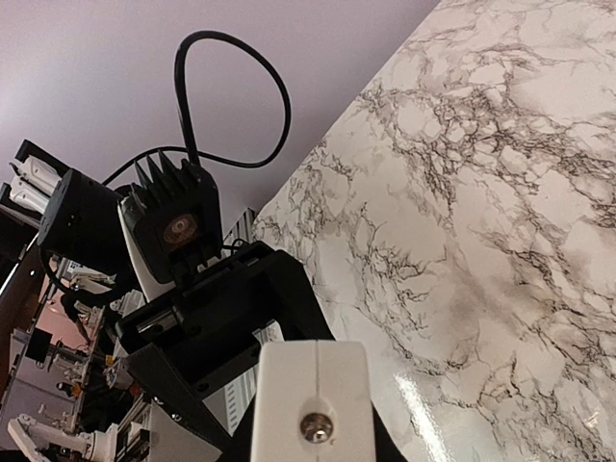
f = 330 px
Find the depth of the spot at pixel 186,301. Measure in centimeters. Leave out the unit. 16
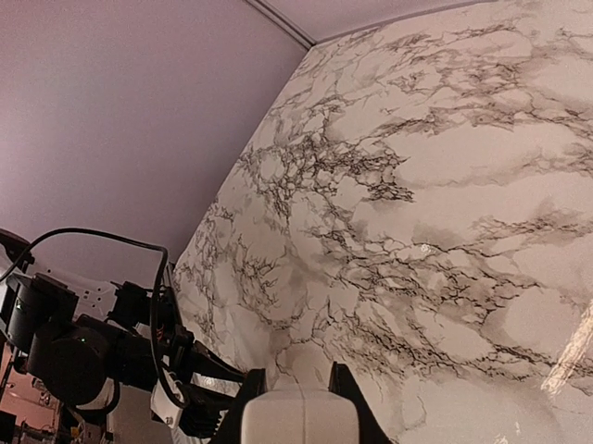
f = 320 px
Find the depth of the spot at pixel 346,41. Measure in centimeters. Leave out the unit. 60
